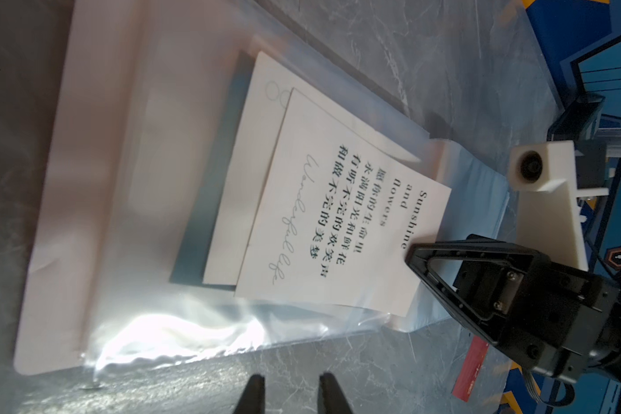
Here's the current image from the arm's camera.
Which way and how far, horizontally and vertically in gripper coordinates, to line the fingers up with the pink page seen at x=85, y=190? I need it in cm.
left by 7.3 cm, up by 5.0 cm
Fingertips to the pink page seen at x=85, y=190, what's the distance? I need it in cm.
~9.6 cm
